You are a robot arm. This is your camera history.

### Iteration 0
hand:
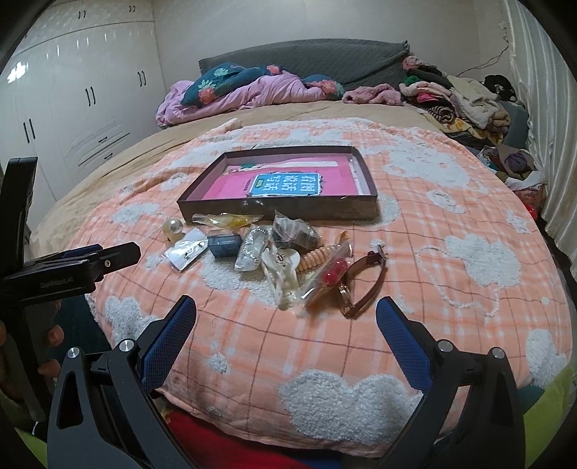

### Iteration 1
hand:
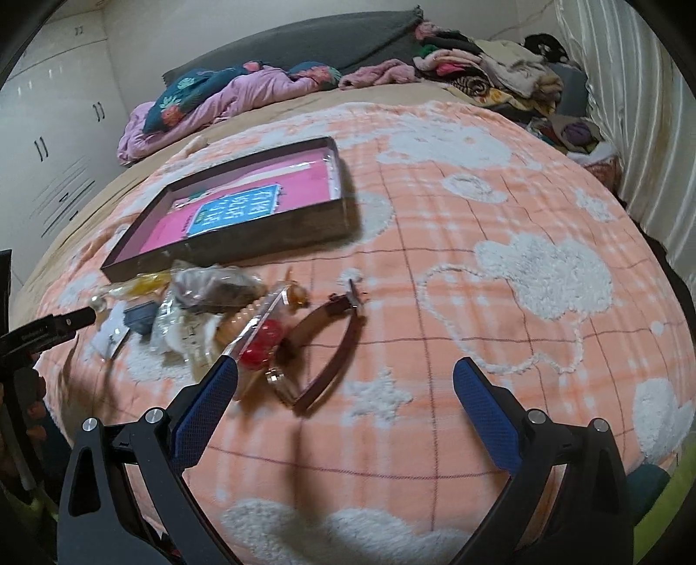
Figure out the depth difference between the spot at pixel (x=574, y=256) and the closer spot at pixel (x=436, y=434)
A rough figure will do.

About 59mm

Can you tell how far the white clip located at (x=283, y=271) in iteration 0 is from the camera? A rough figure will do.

About 223mm

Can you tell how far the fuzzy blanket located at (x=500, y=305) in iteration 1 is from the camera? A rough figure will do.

About 164mm

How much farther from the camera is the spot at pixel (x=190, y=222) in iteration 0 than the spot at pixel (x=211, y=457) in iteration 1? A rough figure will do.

214mm

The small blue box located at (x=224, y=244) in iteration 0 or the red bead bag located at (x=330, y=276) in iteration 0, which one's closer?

The red bead bag

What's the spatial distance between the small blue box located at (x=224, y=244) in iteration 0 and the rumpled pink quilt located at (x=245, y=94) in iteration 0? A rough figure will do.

About 1534mm

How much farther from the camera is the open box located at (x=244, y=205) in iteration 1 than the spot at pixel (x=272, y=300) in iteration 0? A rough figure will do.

84mm

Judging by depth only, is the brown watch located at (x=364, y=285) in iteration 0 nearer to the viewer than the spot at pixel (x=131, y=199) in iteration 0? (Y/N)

Y

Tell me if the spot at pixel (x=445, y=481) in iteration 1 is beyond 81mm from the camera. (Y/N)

Y

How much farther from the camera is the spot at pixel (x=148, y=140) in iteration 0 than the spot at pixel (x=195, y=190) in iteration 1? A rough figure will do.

800mm

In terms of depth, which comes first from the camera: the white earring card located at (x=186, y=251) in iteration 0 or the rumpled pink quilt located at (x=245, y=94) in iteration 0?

The white earring card

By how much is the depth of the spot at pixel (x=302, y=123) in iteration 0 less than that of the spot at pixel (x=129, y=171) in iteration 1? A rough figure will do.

248mm

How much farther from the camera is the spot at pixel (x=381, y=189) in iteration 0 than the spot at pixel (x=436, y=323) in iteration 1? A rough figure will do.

197mm

